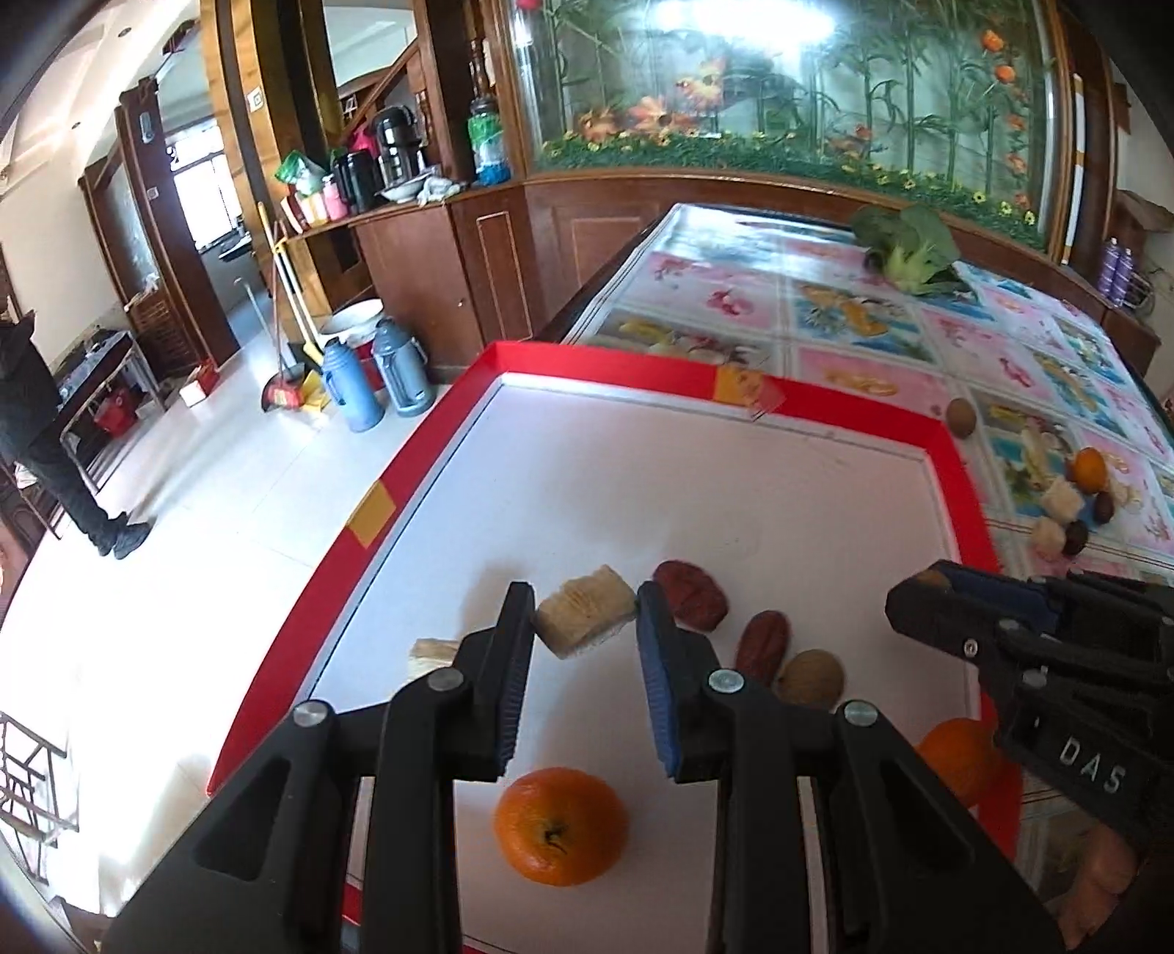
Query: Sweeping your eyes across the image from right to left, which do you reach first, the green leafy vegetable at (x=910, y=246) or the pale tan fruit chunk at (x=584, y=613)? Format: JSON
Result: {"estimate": "the green leafy vegetable"}
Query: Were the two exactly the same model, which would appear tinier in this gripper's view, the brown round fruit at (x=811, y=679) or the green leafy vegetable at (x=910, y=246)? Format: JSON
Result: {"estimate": "the green leafy vegetable"}
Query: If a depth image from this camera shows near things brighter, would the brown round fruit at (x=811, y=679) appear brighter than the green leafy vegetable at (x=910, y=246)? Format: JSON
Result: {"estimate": "yes"}
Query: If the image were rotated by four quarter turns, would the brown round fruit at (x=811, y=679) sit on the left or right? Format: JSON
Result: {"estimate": "right"}
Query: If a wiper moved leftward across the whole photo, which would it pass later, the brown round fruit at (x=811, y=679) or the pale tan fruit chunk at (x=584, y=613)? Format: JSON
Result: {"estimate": "the pale tan fruit chunk"}
